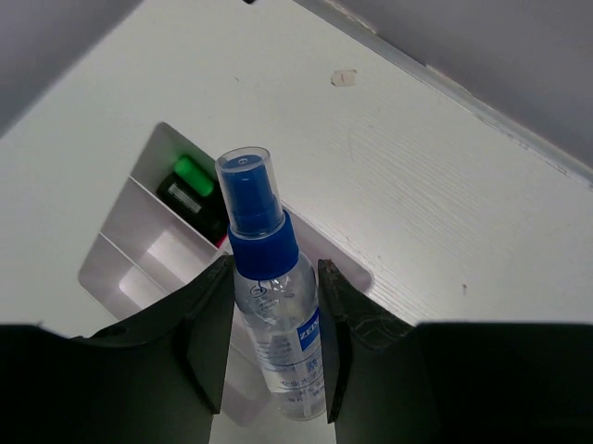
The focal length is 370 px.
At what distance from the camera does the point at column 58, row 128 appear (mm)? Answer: 416 millimeters.
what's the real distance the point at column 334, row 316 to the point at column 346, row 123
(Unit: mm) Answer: 352 millimeters.
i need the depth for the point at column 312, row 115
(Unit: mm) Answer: 411 millimeters.
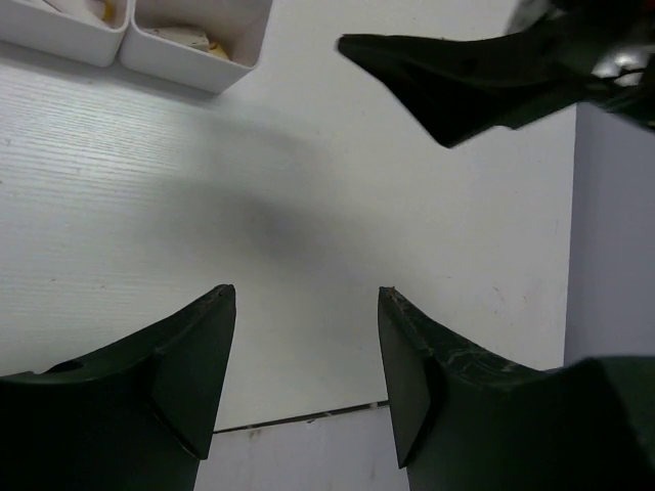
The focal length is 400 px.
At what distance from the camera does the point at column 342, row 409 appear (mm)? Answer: 460 millimeters.
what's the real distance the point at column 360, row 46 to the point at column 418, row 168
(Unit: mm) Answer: 345 millimeters.
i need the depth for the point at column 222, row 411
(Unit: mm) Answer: 381 millimeters.
